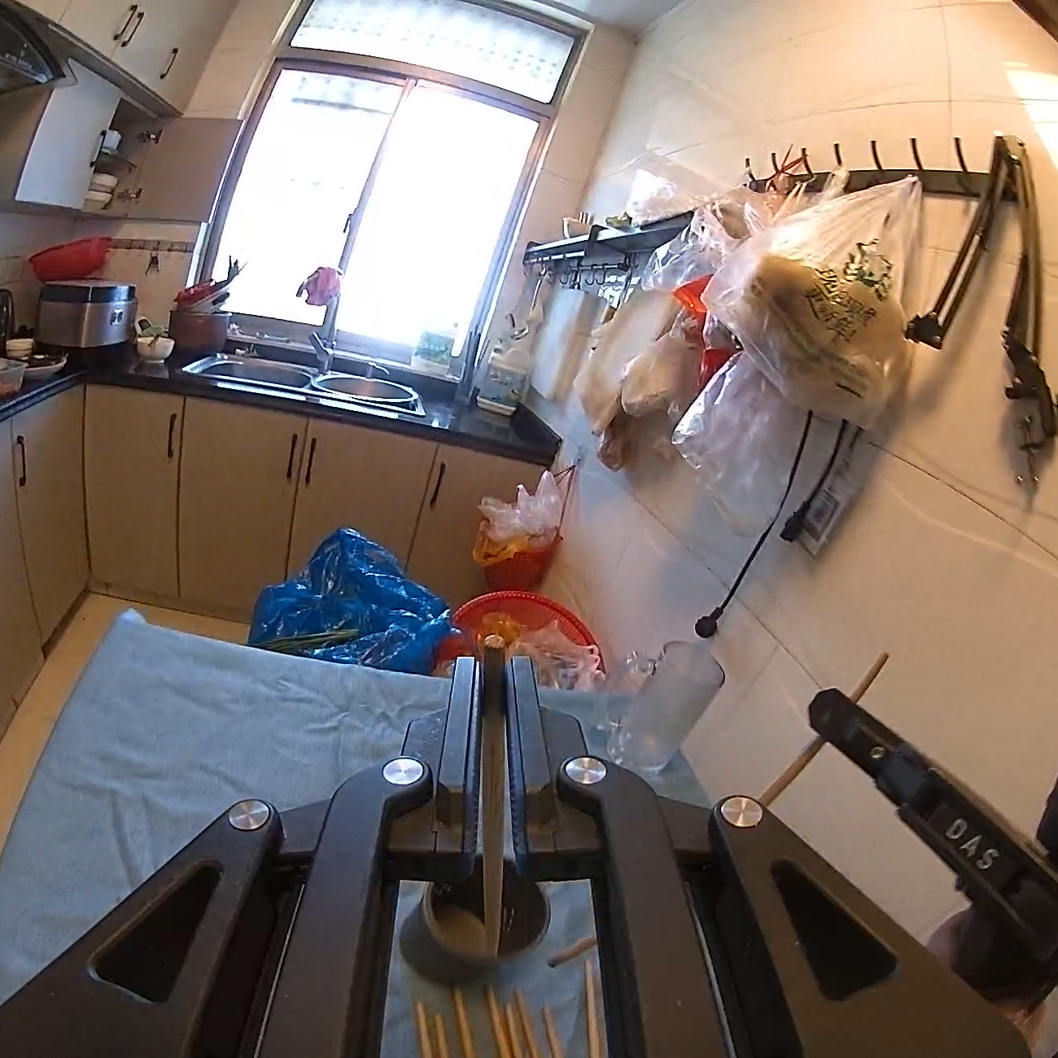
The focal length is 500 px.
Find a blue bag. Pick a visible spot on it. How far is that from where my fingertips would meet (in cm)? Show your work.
Where the fingertips would meet: pixel (493, 673), depth ≈ 13.1 cm
Blue bag: pixel (351, 608), depth ≈ 86.1 cm
Forward = object depth − fingertip depth = 86.1 − 13.1 = 73.0 cm
Right of the fingertips ≈ -25.5 cm
Down from the fingertips ≈ 8.2 cm
Total distance = √(forward² + right² + down²) = √(73.0² + (-25.5)² + 8.2²) = 77.8 cm
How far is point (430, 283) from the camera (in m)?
1.737
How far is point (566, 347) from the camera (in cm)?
144.6
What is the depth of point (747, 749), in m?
0.626
